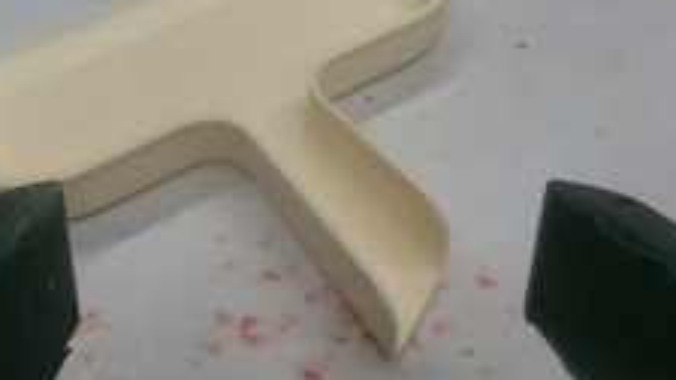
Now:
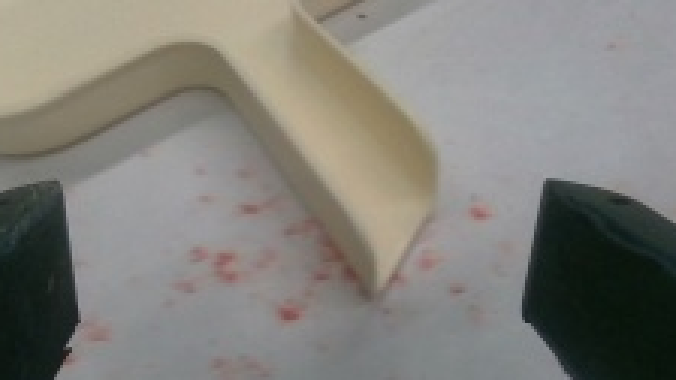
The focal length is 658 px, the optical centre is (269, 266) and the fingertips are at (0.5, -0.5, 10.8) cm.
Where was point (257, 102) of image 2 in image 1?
[277, 173]
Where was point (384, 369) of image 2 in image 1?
out of view
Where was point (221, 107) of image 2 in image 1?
[241, 179]
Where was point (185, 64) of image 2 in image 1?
[207, 139]
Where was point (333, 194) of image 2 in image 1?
[351, 256]
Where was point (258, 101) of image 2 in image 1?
[278, 171]
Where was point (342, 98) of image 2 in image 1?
[355, 172]
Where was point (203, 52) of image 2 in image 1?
[224, 128]
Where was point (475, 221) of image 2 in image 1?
[482, 289]
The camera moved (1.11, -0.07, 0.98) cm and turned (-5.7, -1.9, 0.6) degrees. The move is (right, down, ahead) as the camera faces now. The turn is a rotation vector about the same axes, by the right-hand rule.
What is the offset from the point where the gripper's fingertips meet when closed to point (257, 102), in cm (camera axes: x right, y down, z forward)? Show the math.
In image 1: (277, 173)
Lens distortion: small
Without the rotation = (277, 173) rotated by (5.7, 1.9, -0.6) degrees = (298, 105)
Disparity in x = 298 - 257 = 41 px
Pixels from centre = 298 - 269 = 29 px
Depth = (focal length * move right - pixels from centre * move ahead) / disparity = (658 * 1.11 - 29 * 0.98) / 41 = (730.38 - 28.42) / 41 = 701.96 / 41 = 17.1 cm
Right of the camera = (x - centre x) * depth / focal length = (257 - 269) * 17.1 / 658 = -0.3 cm
Down from the camera = (y - centre y) * depth / focal length = (102 - 266) * 17.1 / 658 = -4.3 cm
From the fingertips = (right, down, depth) - fingertips = (-0.3, -4.3, 17.1) - (0.5, -0.5, 10.8) = (-0.8, -3.8, 6.3) cm
Between the fingers? no
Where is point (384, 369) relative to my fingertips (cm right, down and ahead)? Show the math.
In image 1: out of view, so can't triangulate
Estimated depth ~ 13.8 cm
Right of the camera = (x - centre x) * depth / focal length = (384 - 269) * 13.8 / 658 = 2.4 cm
Down from the camera = (y - centre y) * depth / focal length = (369 - 266) * 13.8 / 658 = 2.2 cm
From the fingertips = (right, down, depth) - fingertips = (2.4, 2.2, 13.8) - (0.5, -0.5, 10.8) = (1.9, 2.7, 3.0) cm
Between the fingers? no
